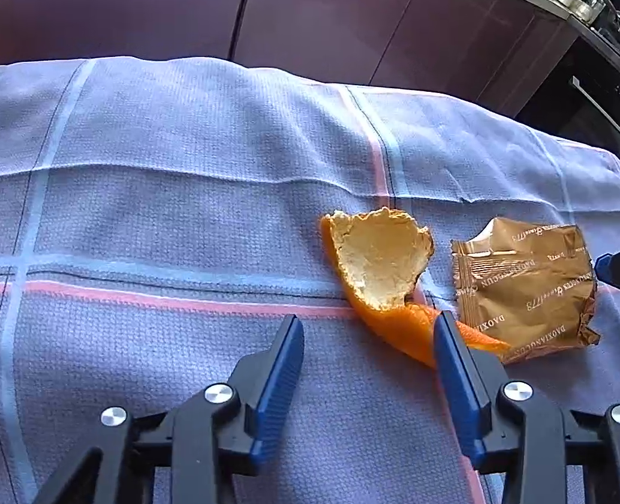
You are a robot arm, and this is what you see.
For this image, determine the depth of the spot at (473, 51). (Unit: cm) 86.9 centimetres.
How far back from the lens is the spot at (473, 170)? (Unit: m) 0.204 metres.
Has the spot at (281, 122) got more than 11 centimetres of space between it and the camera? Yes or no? Yes.
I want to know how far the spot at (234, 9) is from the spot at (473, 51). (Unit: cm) 78.3 centimetres.
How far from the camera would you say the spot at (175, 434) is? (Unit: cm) 7.1 centimetres.
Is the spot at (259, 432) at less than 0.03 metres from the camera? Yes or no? No.
